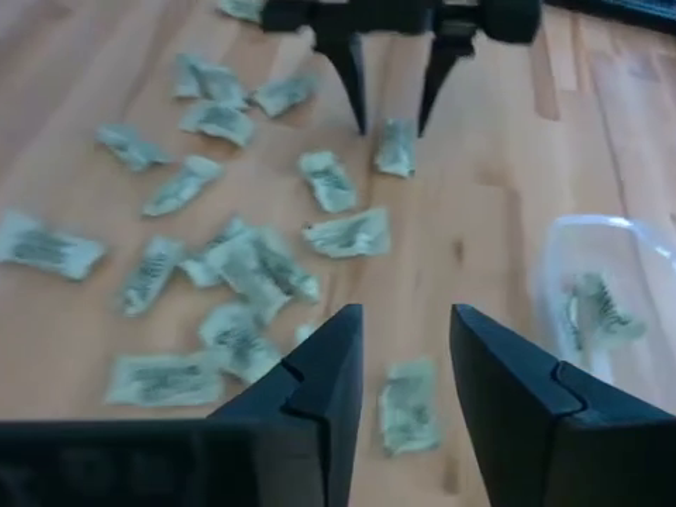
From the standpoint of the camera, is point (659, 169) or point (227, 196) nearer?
point (227, 196)

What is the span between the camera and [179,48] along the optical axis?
1.303 ft

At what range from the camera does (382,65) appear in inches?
16.41

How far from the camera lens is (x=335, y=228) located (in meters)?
0.311

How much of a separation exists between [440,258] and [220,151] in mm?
176

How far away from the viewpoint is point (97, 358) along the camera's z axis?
10.08 inches

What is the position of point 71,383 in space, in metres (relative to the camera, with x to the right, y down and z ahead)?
(-0.138, 0.068, 0.248)

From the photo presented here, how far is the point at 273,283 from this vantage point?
0.910 feet

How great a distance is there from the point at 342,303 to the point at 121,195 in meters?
0.163

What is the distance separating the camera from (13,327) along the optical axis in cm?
26.1

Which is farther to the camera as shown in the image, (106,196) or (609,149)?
(609,149)

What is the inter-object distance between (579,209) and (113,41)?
406mm

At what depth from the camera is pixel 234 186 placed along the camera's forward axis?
1.069ft

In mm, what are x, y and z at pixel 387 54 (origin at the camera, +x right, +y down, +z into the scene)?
(47, -187, 427)

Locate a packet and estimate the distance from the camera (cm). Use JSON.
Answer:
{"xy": [602, 306], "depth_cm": 29.3}

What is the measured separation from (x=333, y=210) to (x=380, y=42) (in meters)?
0.210

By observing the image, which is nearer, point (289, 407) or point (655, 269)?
point (289, 407)

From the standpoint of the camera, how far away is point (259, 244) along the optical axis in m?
0.292
